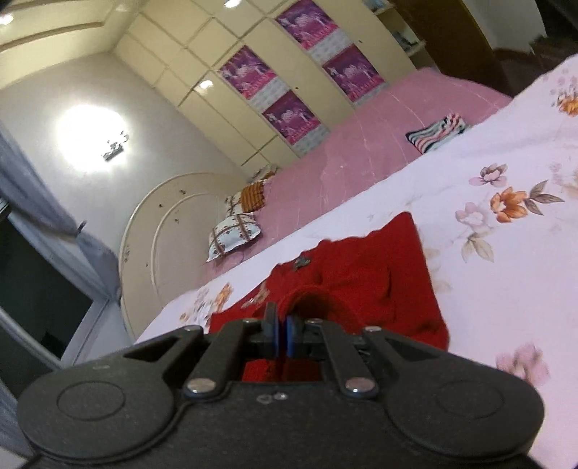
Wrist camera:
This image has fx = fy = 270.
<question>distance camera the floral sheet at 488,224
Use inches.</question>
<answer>around 9.6 inches</answer>
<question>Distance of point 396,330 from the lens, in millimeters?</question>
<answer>around 243 millimeters</answer>
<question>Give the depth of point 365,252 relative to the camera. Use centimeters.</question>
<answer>around 34.6 centimeters</answer>
